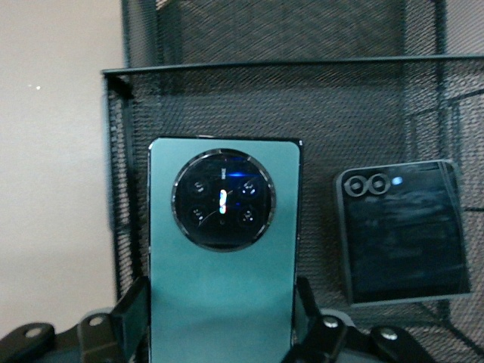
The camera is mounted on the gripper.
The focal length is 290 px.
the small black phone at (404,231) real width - 7 centimeters.
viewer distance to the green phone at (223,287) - 14 centimeters.
